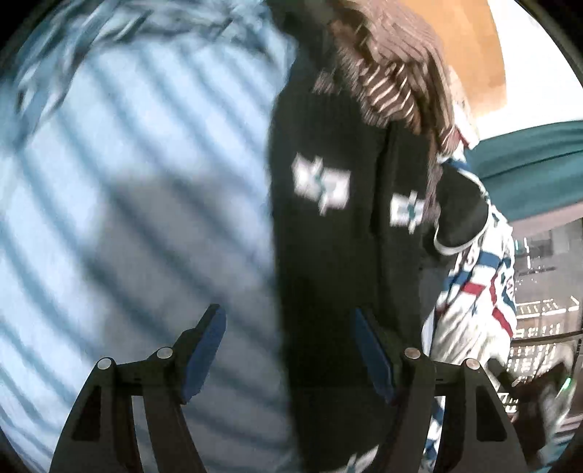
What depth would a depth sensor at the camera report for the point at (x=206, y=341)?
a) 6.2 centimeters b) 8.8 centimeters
b
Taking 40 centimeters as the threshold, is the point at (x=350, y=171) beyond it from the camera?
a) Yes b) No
b
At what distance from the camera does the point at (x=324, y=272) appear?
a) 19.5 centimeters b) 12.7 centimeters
a
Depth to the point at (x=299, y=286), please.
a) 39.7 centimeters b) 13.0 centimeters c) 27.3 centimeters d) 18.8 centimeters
d
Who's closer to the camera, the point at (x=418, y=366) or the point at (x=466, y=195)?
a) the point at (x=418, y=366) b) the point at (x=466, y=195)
a
